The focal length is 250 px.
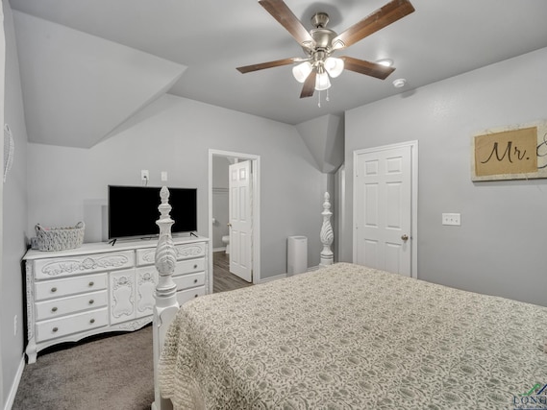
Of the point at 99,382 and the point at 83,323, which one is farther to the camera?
the point at 83,323

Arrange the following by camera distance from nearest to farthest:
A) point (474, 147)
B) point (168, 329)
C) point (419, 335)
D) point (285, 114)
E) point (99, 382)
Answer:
point (419, 335), point (168, 329), point (99, 382), point (474, 147), point (285, 114)

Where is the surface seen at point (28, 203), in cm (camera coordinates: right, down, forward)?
(-233, -2, 233)

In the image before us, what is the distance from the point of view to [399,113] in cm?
313

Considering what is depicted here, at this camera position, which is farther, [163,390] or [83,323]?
[83,323]

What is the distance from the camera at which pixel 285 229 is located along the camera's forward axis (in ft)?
13.9

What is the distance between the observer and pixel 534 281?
224 centimetres

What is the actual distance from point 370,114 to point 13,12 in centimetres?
359

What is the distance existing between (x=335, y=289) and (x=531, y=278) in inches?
80.1

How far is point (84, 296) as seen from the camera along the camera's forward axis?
2.21 meters

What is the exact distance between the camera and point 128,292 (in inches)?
95.8

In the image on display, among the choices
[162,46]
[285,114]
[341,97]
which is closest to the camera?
[162,46]

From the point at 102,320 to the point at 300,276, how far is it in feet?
6.30

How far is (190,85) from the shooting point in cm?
286

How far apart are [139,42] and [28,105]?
1.15m

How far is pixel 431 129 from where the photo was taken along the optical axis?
2.87m

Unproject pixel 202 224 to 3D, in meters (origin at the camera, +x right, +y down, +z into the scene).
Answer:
(-0.97, 0.26, 3.35)

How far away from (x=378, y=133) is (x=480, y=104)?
1.07 metres

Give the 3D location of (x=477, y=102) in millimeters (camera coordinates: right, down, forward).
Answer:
(2101, -1060, 2542)

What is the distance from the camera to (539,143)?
85.9 inches

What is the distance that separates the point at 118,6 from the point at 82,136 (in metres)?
1.39

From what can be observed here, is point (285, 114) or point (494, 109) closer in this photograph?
point (494, 109)

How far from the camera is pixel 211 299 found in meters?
1.46
